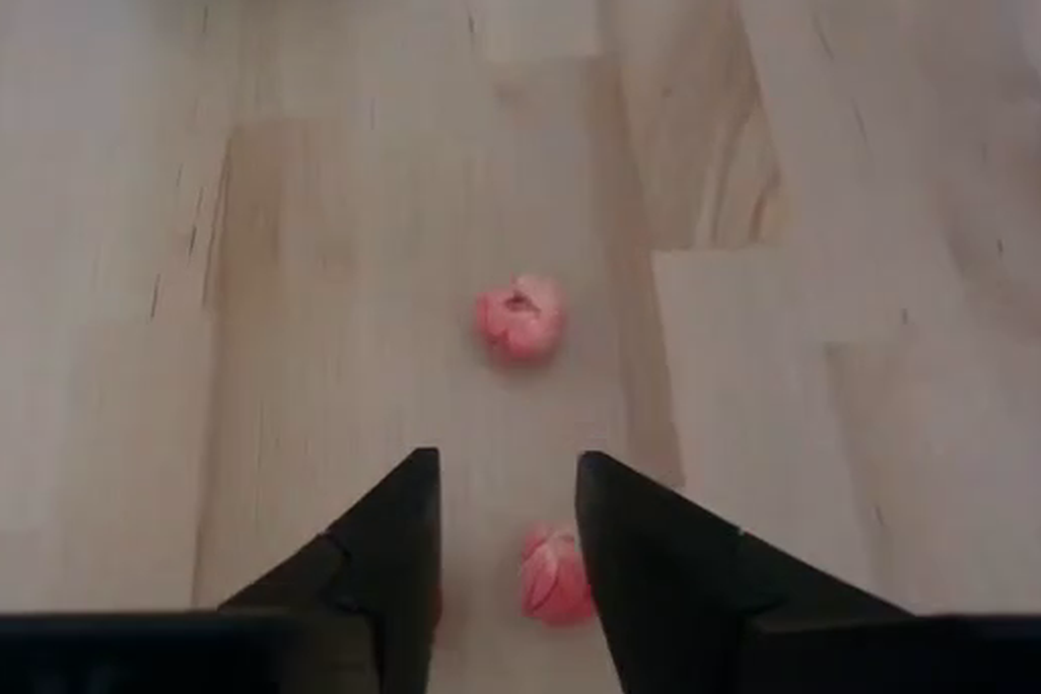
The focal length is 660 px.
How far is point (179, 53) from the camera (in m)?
0.247
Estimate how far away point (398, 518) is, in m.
0.079
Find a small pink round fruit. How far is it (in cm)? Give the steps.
Position in the image: (522, 307)
Endpoints: (485, 340), (563, 301)
Size in pixels = √((563 − 485)² + (340 − 301)²) = 87 px
True size ≈ 2.5 cm
Depth = focal length × true size ÷ size in pixels = 660 × 2.5 ÷ 87 = 19.0 cm
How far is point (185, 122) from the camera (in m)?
0.236
